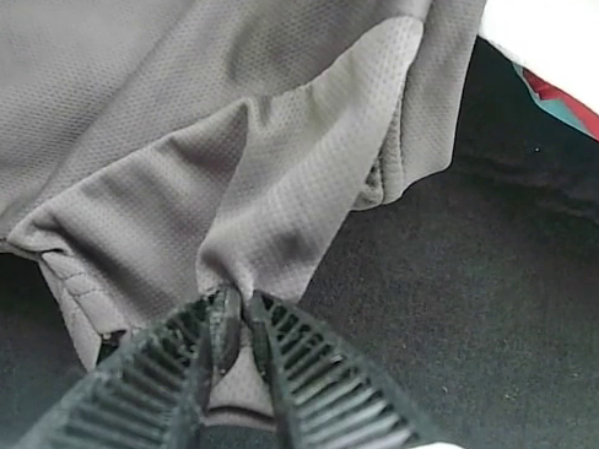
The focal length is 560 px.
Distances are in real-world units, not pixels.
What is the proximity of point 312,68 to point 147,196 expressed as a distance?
2.33 inches

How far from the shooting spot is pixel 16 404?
201 millimetres

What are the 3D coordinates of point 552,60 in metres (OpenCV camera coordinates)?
(0.074, -0.048, 0.169)

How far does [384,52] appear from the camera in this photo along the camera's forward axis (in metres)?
0.137

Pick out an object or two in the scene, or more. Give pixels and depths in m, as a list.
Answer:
- grey shirt (184,111): 0.159 m

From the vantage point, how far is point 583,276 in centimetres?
24.1

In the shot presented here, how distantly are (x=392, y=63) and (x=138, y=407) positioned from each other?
96 mm

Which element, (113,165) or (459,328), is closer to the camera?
(113,165)

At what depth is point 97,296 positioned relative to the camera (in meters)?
0.156

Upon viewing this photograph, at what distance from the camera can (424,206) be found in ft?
0.756

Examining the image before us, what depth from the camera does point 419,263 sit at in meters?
0.229

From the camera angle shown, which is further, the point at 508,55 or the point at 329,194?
the point at 508,55

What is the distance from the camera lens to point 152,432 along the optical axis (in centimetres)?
8.8

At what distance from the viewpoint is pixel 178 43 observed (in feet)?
0.521

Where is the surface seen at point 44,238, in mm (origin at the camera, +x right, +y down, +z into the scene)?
(-73, 4, 156)

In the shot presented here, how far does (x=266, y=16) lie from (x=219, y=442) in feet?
0.502

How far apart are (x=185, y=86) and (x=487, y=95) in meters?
0.136

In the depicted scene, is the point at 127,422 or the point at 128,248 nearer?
the point at 127,422
